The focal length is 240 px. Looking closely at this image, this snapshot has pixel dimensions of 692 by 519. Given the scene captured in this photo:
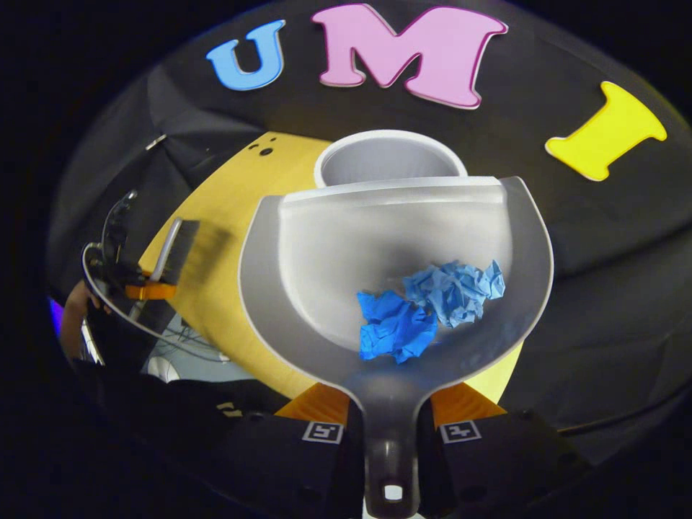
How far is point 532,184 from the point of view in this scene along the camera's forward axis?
0.363 m

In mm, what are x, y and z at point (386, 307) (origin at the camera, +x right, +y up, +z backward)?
(25, -34, -139)

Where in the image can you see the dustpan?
[326,287]

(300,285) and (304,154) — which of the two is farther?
(304,154)

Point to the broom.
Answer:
(175, 252)

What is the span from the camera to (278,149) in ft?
2.603

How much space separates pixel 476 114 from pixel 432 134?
0.425ft

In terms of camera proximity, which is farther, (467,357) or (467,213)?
(467,213)

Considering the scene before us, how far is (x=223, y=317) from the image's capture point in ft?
1.621

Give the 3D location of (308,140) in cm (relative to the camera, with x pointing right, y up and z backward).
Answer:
(-17.1, 53.4, -80.1)

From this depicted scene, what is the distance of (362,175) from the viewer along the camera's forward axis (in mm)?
416

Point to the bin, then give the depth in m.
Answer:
(390,155), 0.378 m

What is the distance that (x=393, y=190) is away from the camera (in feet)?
0.516

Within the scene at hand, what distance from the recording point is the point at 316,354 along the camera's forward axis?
5.15 inches

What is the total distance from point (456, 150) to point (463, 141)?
3.9 centimetres

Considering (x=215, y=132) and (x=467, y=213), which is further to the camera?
(x=215, y=132)

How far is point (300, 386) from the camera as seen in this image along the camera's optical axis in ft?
1.319

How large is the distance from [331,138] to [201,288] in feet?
2.051

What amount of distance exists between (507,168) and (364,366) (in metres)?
0.517

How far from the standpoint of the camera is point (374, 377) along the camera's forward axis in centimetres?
11.3
